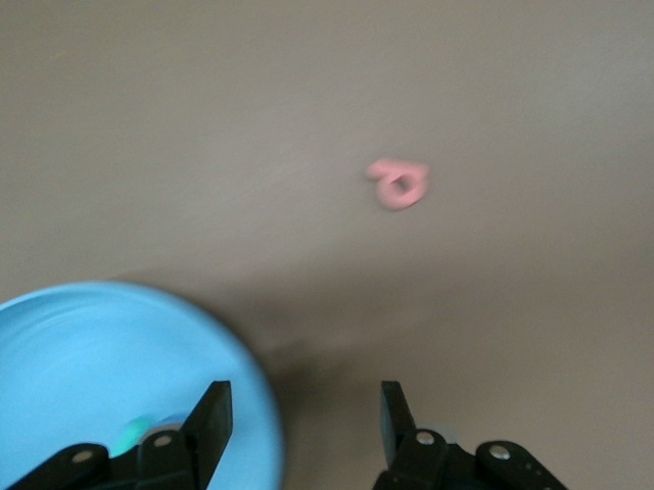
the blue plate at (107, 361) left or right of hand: left
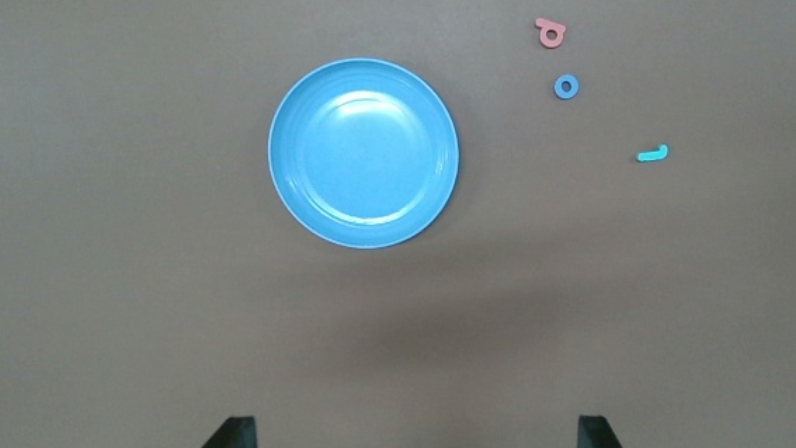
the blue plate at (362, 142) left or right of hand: left
